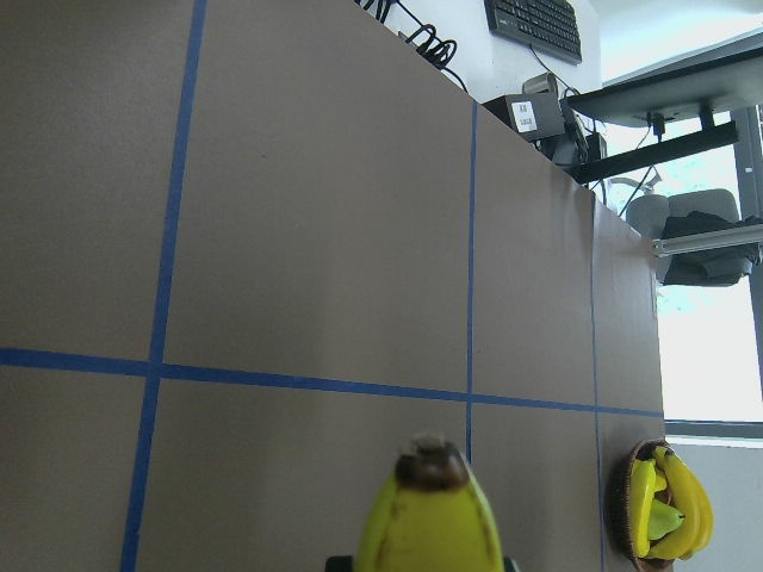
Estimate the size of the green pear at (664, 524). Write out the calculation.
Physical size ≈ 5.3 cm
Edges: (662, 537), (668, 505)
Size in the image = √((668 - 662)² + (537 - 505)²) = 33 px
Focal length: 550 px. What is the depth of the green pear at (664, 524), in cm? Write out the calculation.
Depth = focal length · physical size / size in the image = 550 · 5.3 / 33 = 88.3 cm
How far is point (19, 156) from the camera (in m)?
0.330
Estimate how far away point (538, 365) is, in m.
0.805
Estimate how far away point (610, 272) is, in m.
1.075
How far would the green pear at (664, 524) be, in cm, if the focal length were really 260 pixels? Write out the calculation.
Depth = focal length · physical size / size in the image = 260 · 5.3 / 33 = 41.8 cm
